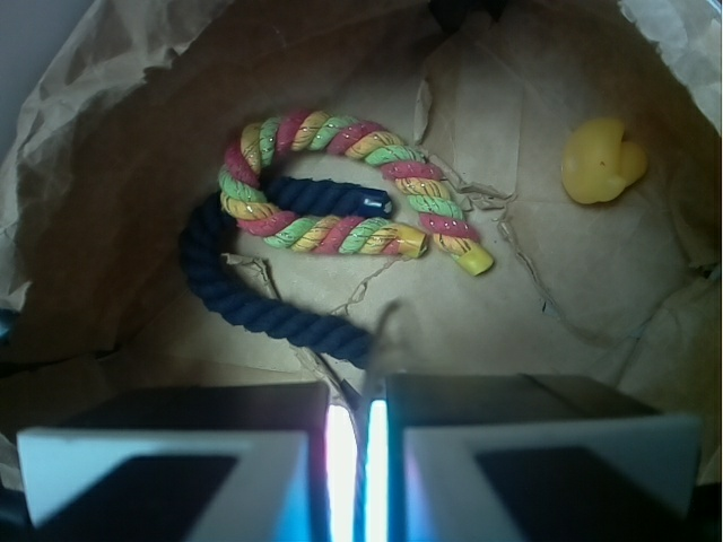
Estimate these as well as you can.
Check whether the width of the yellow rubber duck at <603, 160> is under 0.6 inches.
no
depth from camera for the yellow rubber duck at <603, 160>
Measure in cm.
Looks like 14.0 centimetres.
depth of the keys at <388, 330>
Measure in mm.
Roughly 182 millimetres from the viewpoint.
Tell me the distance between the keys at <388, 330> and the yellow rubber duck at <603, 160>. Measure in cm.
Approximately 11.6 centimetres.
